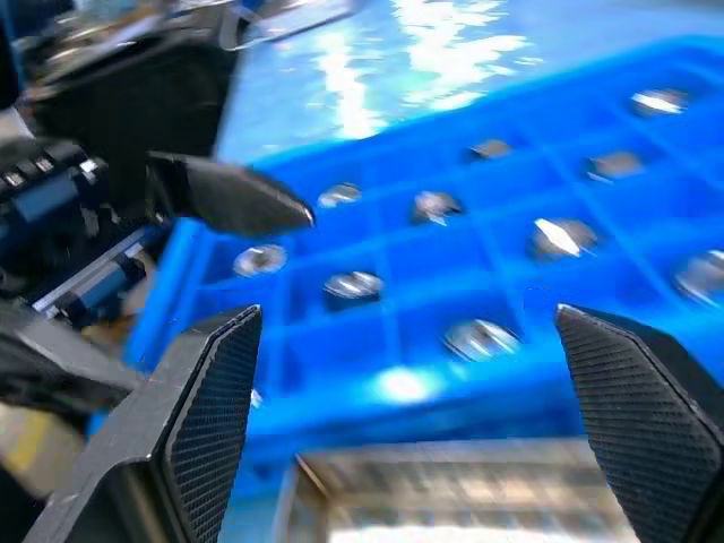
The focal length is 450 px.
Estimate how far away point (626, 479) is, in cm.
7.7
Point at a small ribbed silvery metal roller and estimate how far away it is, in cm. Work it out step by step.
Position in the image: (479, 339)
Opposite edges: (447, 348), (509, 332)
Apparent size = sqrt((509 - 447)^2 + (348 - 332)^2) = 64 px
Physical size ≈ 2.8 cm
Distance = focal length * physical size / apparent size = 450 * 2.8 / 64 = 19.7 cm
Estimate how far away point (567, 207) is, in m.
0.230
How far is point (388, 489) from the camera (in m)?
0.171
